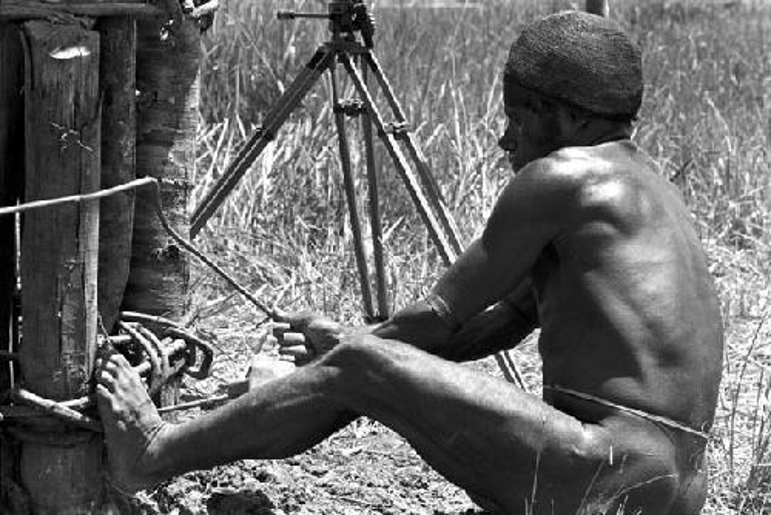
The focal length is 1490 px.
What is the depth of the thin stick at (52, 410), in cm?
344.9
